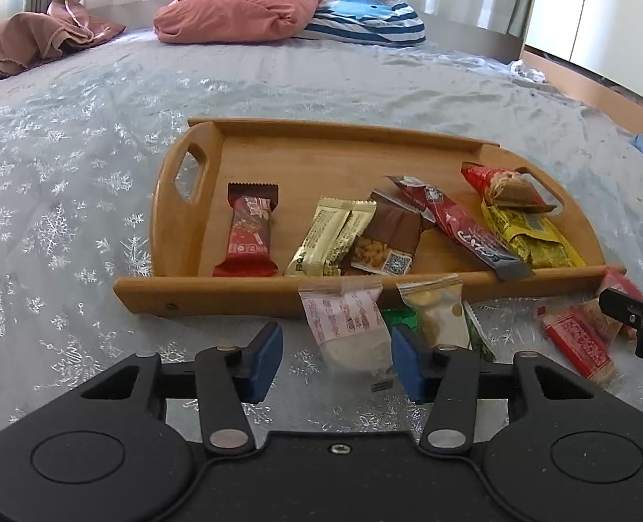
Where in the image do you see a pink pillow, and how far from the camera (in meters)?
[238, 13], 0.877 meters

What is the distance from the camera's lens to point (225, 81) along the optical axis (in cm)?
51.1

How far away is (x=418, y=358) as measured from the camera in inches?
3.86

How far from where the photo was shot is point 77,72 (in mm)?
630

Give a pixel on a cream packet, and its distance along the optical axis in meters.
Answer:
(437, 313), 0.164 meters

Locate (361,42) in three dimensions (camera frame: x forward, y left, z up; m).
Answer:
(1.125, -0.132, 0.758)

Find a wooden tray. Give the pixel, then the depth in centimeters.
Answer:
(223,291), 18.5 centimeters

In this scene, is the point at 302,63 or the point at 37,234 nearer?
the point at 37,234

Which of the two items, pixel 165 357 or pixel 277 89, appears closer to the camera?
pixel 165 357

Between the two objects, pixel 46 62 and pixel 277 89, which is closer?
pixel 277 89

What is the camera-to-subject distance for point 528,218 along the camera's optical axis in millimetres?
278

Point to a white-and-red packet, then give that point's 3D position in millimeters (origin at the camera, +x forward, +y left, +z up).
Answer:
(347,326), at (175, -12, -31)

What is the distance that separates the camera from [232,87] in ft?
1.640

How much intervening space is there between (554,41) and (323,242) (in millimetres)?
1581

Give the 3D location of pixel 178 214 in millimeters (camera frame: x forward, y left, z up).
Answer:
(228, 93, 29)

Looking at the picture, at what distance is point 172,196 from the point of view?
0.230 m

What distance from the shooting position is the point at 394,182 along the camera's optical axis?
0.297 metres

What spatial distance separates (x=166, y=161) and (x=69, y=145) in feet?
0.672

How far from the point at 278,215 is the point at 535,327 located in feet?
0.647

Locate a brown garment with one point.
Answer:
(34,43)

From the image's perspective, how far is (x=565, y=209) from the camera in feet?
0.965

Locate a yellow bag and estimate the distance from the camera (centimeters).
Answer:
(526,234), 25.1 centimeters

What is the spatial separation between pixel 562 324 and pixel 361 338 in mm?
146
